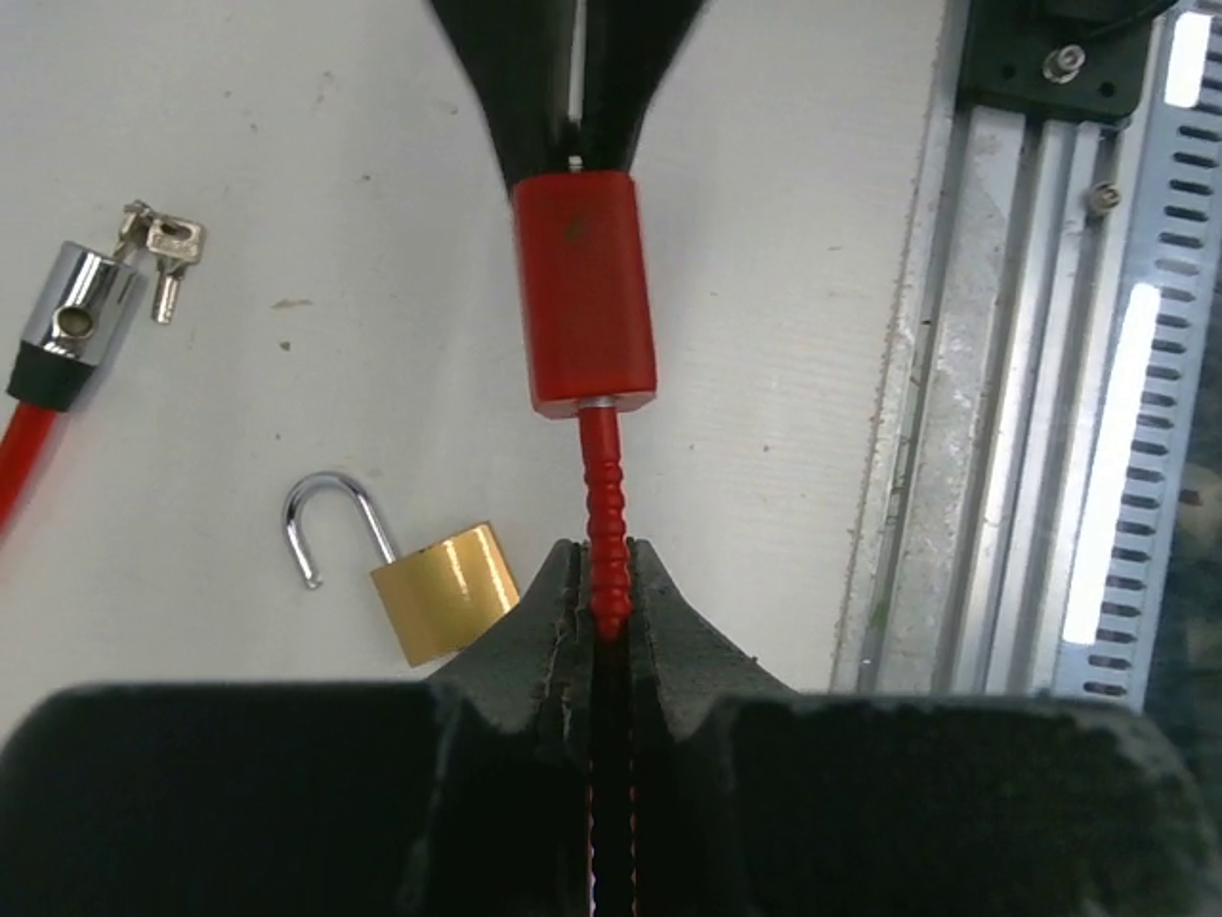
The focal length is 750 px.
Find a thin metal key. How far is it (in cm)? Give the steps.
Pixel: (176, 239)
Opposite edges: (157, 321), (178, 218)
Size in pixels = sqrt((178 - 157)**2 + (321 - 218)**2) = 105 px
Real size ~ 4.0 cm
Depth = focal length * real size / size in pixels = 750 * 4.0 / 105 = 28.6 cm
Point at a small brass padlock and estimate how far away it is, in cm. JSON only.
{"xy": [443, 593], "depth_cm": 27.6}
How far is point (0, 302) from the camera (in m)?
0.287
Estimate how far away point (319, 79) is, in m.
0.291
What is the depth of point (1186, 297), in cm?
30.1
